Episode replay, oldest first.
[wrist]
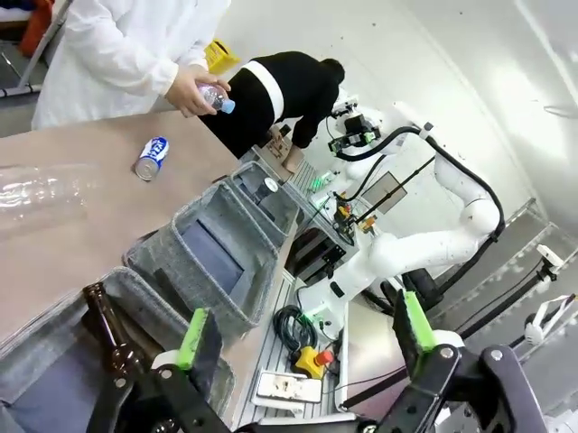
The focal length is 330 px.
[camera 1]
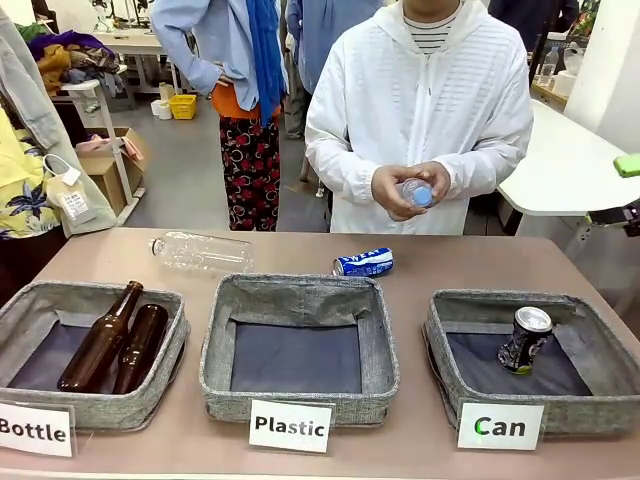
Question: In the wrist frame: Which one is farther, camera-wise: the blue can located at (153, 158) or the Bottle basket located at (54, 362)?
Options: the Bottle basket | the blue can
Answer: the blue can

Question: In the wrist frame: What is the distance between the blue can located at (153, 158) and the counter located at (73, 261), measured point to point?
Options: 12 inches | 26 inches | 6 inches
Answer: 12 inches

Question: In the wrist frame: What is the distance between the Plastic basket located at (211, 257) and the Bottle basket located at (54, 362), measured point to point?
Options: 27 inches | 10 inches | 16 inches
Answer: 16 inches

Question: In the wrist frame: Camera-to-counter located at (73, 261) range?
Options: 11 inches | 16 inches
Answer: 16 inches

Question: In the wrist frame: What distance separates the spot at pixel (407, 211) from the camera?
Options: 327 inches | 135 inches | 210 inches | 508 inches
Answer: 135 inches

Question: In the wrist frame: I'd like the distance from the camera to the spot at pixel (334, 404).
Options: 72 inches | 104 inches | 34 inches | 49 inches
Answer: 34 inches

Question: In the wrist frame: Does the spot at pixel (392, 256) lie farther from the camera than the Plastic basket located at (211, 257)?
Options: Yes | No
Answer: Yes

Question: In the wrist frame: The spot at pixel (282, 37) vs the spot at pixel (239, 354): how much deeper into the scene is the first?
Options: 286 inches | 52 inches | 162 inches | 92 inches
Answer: 92 inches

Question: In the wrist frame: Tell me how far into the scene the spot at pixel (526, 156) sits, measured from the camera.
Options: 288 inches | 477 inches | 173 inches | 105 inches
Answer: 105 inches

